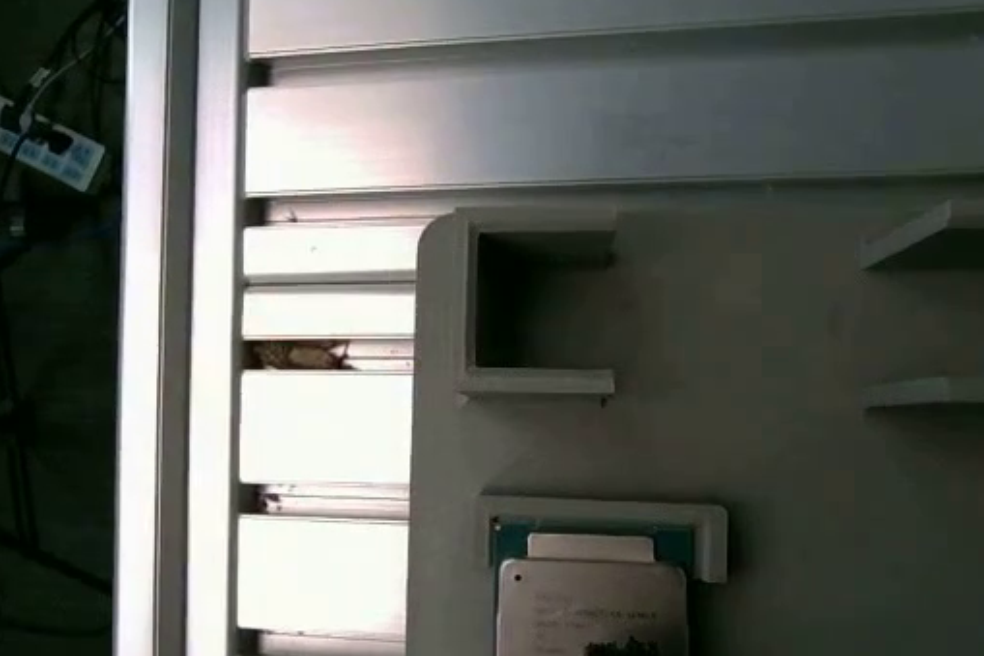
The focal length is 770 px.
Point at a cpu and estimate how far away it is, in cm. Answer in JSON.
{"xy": [578, 620], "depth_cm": 17.4}
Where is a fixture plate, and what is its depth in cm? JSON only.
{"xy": [810, 494], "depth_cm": 18.0}
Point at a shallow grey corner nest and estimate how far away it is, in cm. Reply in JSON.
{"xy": [606, 517], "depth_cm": 17.9}
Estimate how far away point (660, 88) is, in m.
0.194
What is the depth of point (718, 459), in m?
0.184
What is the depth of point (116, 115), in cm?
115.9
